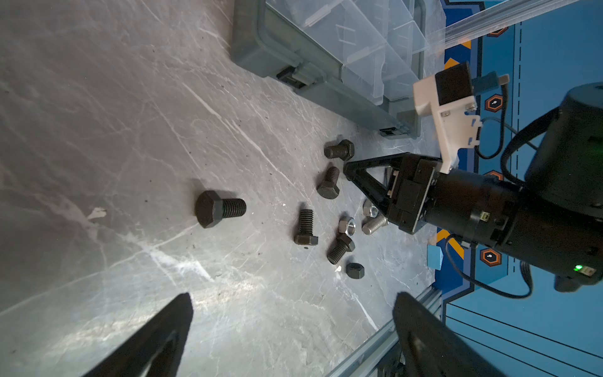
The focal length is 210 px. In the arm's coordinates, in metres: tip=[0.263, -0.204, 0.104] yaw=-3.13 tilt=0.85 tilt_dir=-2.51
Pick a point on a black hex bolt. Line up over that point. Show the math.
Black hex bolt: pixel (214, 208)
Where the gripper would land: (208, 255)
Offset right in the picture: about -0.006 m, ignoring height (the point only appears right of the landing spot because of the viewpoint)
Offset up in the picture: about 0.036 m
Picture right, in the arm's axes = (cos(yaw), sin(yaw)) = (cos(-3.13), sin(-3.13)) = (-1.000, -0.012)
Picture up, in the arm's axes = (-sin(yaw), cos(yaw)) = (0.012, -1.000)
Move = offset right * picture right + offset up * picture up = -0.006 * (-1.000, -0.012) + 0.036 * (0.012, -1.000) = (0.006, -0.036) m
Goal = tip + move = (0.263, -0.204) + (0.006, -0.036) = (0.269, -0.240) m
Distance to move = sqrt(0.006^2 + (-0.036)^2) = 0.036 m
Lined up before the move (within 0.02 m)? 0.036 >= 0.02, so no
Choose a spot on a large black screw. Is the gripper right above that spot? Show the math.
Large black screw: pixel (342, 151)
Where the gripper would land: (208, 255)
Offset right in the picture: about 0.148 m
Offset up in the picture: about 0.086 m
Picture right, in the arm's axes = (cos(yaw), sin(yaw)) = (cos(-3.13), sin(-3.13)) = (-1.000, -0.012)
Picture up, in the arm's axes = (-sin(yaw), cos(yaw)) = (0.012, -1.000)
Move = offset right * picture right + offset up * picture up = 0.148 * (-1.000, -0.012) + 0.086 * (0.012, -1.000) = (-0.147, -0.088) m
Goal = tip + move = (0.263, -0.204) + (-0.147, -0.088) = (0.116, -0.292) m
Distance to move = sqrt((-0.147)^2 + (-0.088)^2) = 0.171 m
Lined up (within 0.02 m)? 0.171 >= 0.02, so no
